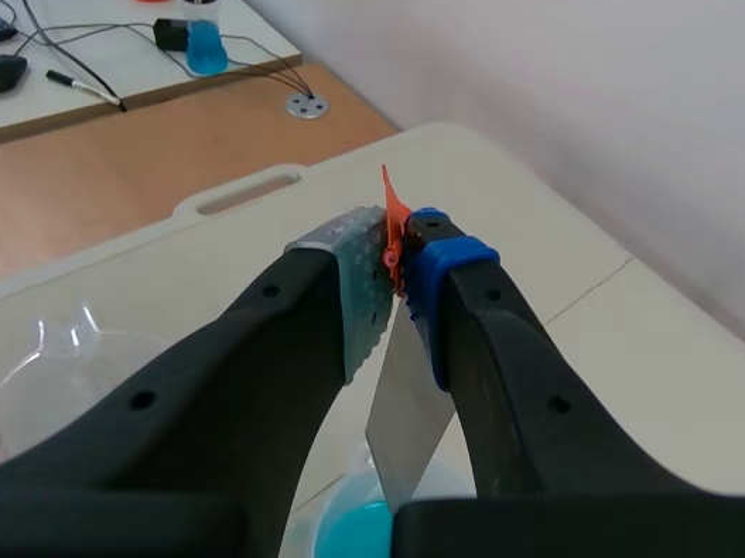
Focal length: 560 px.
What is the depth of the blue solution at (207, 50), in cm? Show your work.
Real size ≈ 9.0 cm
Edges: (207, 20), (207, 74)
Apparent size = 74 − 20 = 54 px
Depth = focal length × real size / apparent size = 560 × 9.0 / 54 = 93.3 cm
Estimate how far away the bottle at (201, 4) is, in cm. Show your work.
Real size ≈ 5.9 cm
Edges: (181, 7), (217, 3)
Apparent size = √((217 − 181)² + (7 − 3)²) = 36 px
Depth = focal length × real size / apparent size = 560 × 5.9 / 36 = 91.8 cm
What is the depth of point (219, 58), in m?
0.975
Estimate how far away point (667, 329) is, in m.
0.495
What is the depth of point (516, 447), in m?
0.062
